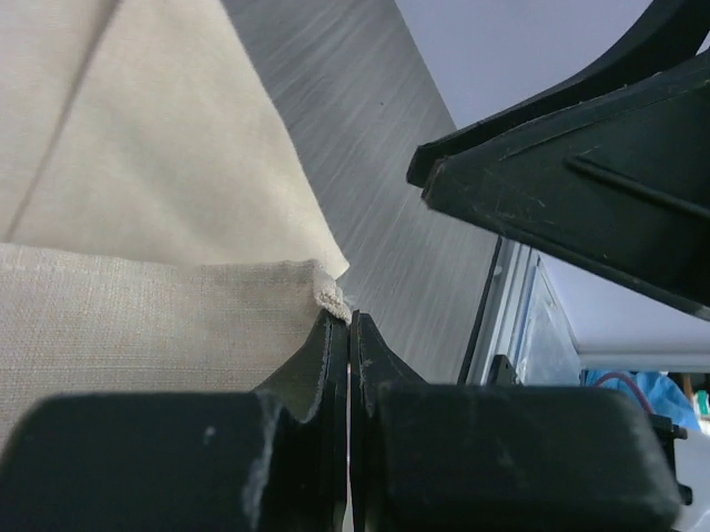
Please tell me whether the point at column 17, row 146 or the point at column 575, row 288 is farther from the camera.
The point at column 575, row 288
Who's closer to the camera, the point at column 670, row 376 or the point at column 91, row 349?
The point at column 91, row 349
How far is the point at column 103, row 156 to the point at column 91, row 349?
8.6 cm
